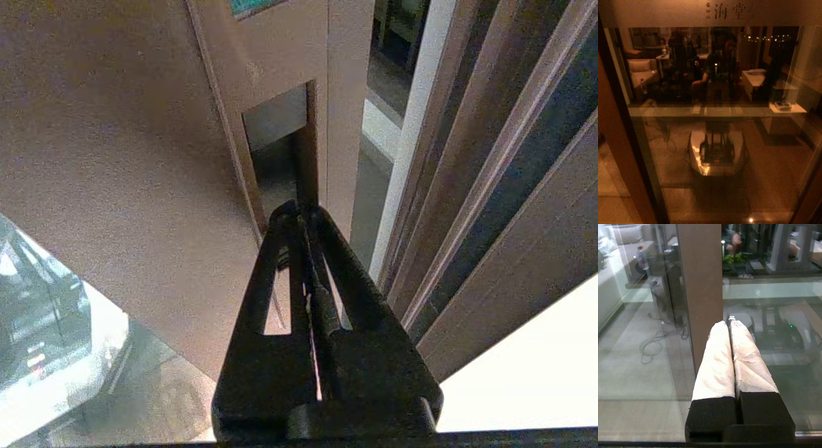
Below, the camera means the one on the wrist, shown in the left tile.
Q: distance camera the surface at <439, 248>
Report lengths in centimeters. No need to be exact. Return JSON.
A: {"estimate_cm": 34}
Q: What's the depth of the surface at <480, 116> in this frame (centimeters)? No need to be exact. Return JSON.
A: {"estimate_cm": 24}
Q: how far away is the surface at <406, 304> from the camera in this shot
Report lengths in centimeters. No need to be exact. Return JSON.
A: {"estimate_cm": 44}
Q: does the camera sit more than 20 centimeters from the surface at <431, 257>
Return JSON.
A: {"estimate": true}
